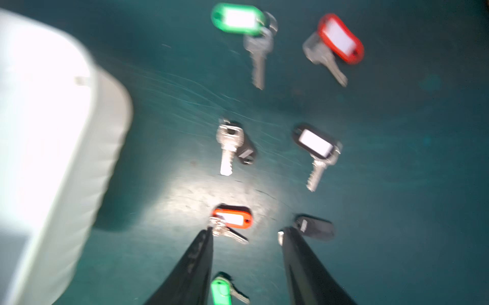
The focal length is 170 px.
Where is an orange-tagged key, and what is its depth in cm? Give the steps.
Pixel: (238, 219)
Opposite edges: (218, 217), (252, 220)
Size in pixels = sqrt((252 - 218)**2 + (220 - 217)**2) = 34 px
True size ~ 4.0 cm
Distance from the camera = focal length * true size / size in pixels = 170 * 4.0 / 34 = 20.0 cm
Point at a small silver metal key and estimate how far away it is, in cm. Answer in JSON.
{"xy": [258, 46], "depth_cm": 17.2}
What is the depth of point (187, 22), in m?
0.173
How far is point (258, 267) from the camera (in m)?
0.212
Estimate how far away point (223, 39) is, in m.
0.174
